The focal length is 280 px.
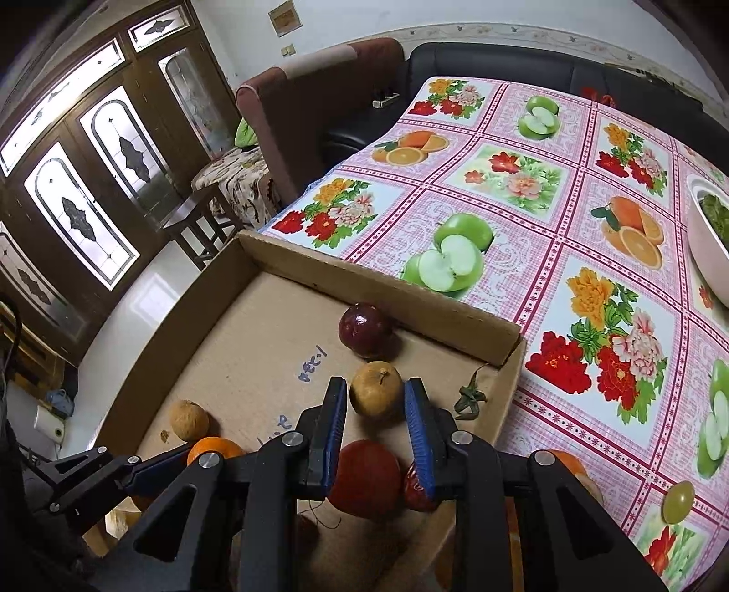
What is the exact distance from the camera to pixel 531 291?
0.505ft

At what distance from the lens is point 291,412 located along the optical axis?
143 mm

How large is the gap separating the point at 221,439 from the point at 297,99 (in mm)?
1244

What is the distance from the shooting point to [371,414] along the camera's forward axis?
0.380 ft

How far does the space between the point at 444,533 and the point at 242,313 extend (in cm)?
18.7

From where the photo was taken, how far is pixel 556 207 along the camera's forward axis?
184 millimetres

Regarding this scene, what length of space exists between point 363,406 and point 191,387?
0.448 ft

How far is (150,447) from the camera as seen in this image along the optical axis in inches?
5.68

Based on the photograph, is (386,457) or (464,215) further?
(464,215)

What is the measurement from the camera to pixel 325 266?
6.08 inches

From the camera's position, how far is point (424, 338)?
15.2cm

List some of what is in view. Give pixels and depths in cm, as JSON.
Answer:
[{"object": "brown fruit", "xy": [377, 388], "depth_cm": 11.5}]

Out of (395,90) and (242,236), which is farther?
(395,90)

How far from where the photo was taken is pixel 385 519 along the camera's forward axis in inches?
4.11

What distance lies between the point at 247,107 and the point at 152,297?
1.799m

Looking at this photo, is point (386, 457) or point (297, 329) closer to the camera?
point (386, 457)

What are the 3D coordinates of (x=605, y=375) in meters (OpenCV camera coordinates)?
(0.130, 0.034, 0.114)

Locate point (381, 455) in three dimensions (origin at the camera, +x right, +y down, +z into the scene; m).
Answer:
(0.004, 0.057, 0.103)
